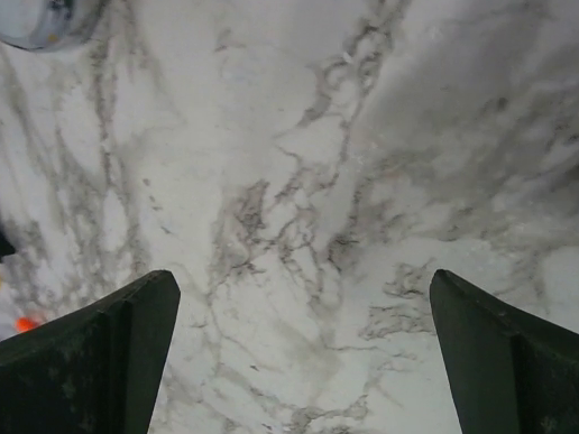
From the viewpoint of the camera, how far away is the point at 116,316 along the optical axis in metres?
0.106

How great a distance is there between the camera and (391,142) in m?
0.170

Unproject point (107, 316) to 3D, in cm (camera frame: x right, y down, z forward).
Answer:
(-4.1, 2.3, 10.2)

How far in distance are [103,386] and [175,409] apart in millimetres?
433

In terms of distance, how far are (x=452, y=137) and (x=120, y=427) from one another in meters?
0.135

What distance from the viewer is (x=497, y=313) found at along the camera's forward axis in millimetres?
95

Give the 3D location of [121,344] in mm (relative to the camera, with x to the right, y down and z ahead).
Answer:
(-41, 31, 108)

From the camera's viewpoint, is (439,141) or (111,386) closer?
(111,386)

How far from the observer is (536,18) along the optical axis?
12.2 centimetres

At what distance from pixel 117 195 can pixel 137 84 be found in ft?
0.330

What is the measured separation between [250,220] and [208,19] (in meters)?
0.102

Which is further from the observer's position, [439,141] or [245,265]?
[245,265]

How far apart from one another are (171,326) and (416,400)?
6.39 inches

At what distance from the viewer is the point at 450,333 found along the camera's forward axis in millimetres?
123

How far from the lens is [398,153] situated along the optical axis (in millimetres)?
170

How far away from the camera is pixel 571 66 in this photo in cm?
12.2

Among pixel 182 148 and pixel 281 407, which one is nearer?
pixel 182 148

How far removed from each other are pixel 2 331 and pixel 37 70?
69.3 cm

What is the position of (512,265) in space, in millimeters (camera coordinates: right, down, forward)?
(87, 19, 165)

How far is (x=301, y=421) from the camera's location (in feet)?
1.093

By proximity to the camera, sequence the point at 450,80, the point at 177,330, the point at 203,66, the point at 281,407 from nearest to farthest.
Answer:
the point at 450,80
the point at 203,66
the point at 281,407
the point at 177,330

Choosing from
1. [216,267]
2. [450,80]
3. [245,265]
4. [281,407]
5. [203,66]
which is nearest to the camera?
[450,80]

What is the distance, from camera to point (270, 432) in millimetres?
376
